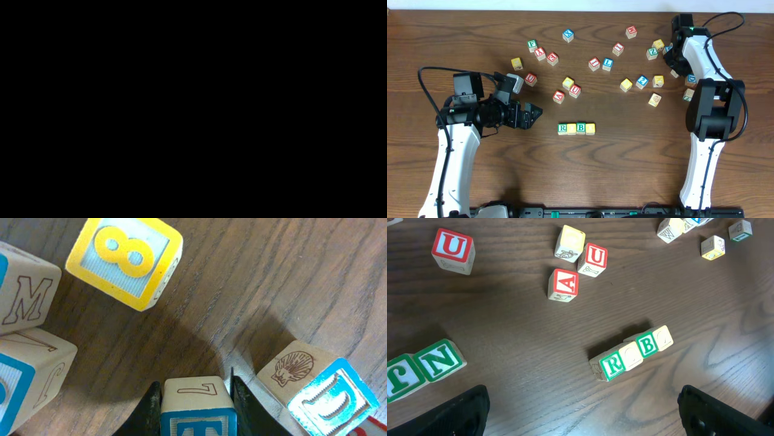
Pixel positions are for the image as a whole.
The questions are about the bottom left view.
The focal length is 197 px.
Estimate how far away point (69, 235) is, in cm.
9.1
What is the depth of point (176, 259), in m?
0.08
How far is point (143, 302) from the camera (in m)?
0.07
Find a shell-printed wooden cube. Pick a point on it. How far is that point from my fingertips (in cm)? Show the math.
Where the fingertips would meet: at (191, 398), depth ≈ 9.5 cm
Shell-printed wooden cube: at (294, 368), depth ≈ 8.8 cm
Ahead = object depth - fingertip depth = 8.8 - 9.5 = -0.7 cm
Right of the fingertips ≈ 4.7 cm
Down from the fingertips ≈ -1.6 cm
Straight-line distance = √(ahead² + right² + down²) = √((-0.7)² + 4.7² + (-1.6)²) = 5.0 cm
